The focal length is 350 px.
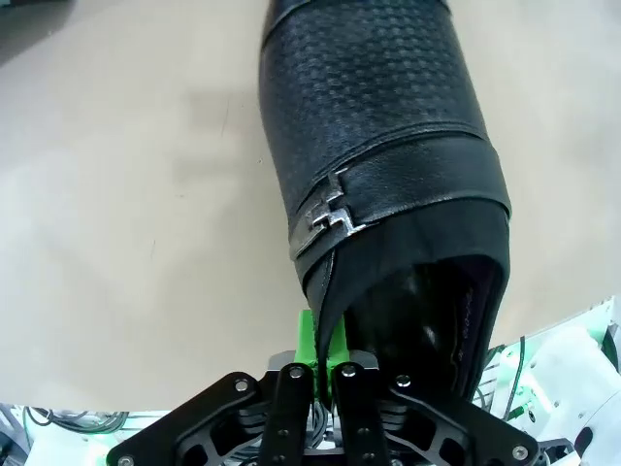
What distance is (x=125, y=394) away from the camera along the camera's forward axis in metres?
0.226

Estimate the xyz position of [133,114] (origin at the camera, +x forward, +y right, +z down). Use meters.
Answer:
(0.164, -0.095, -0.065)

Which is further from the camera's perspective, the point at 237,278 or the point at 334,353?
the point at 237,278

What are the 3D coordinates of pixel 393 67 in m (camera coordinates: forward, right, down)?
(0.108, 0.028, -0.057)

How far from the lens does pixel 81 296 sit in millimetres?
197

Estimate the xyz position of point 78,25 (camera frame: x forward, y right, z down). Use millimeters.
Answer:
(142, -132, -120)

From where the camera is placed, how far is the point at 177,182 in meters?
0.178

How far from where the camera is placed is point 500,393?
0.439 metres

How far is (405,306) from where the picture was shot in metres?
0.136

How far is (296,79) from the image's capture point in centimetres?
12.3

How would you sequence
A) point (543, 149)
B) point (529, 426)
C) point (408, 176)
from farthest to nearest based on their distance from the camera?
point (529, 426) → point (543, 149) → point (408, 176)

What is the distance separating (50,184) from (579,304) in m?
0.399

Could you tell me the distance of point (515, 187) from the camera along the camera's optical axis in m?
0.192

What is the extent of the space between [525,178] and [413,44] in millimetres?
131

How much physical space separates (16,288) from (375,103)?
0.267 metres

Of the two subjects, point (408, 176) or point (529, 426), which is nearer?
point (408, 176)

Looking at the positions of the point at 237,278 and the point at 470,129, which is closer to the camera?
the point at 470,129

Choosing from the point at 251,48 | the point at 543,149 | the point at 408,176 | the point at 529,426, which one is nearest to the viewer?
the point at 408,176

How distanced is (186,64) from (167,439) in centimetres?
16.5

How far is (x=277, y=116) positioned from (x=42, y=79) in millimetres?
154

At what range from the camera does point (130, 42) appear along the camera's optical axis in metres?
0.150

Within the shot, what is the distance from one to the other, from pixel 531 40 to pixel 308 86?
0.157 m

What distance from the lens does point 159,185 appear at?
17.8 centimetres
